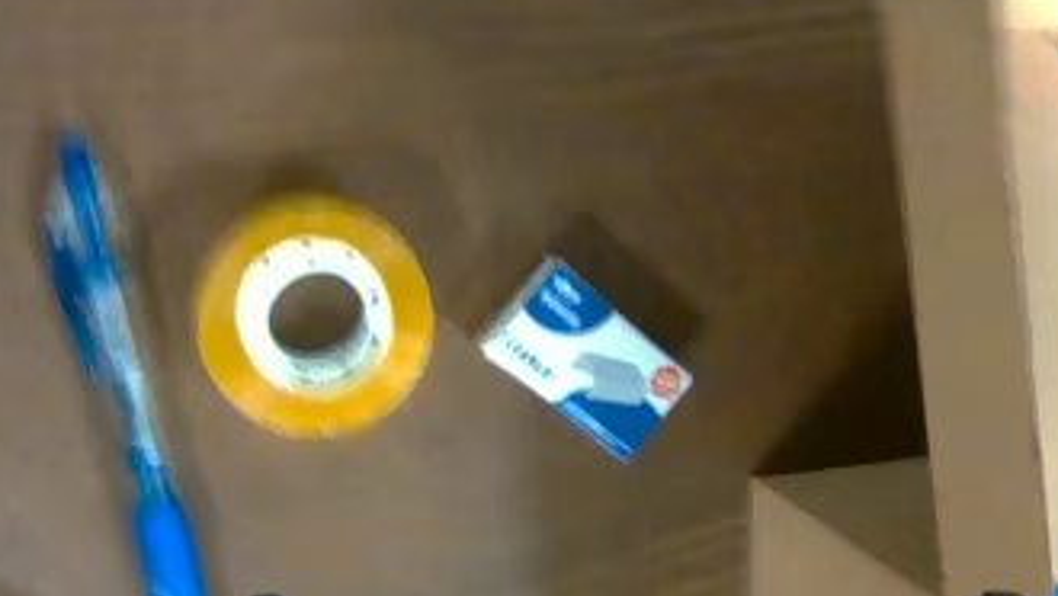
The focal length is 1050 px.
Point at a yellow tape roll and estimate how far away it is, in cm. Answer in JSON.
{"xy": [312, 392], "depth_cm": 25.1}
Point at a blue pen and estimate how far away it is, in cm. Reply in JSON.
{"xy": [78, 209], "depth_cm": 24.0}
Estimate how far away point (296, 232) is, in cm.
24.5
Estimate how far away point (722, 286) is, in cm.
30.5
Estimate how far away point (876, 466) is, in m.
0.326
